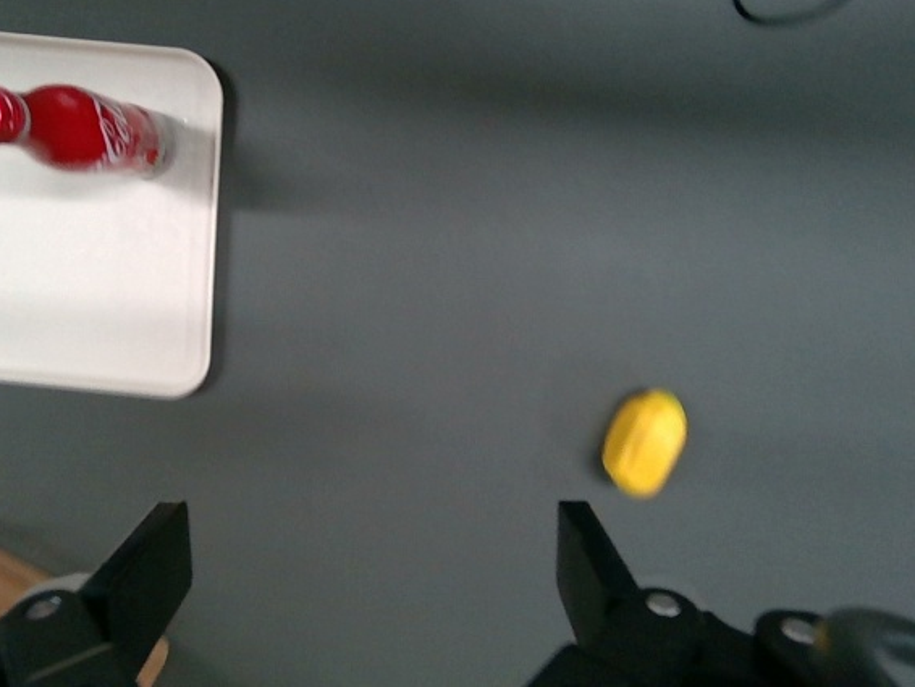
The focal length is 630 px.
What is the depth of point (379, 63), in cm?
47.0
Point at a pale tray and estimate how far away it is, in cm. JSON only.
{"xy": [42, 299], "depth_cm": 49.2}
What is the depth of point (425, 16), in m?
0.466
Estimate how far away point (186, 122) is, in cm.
47.4
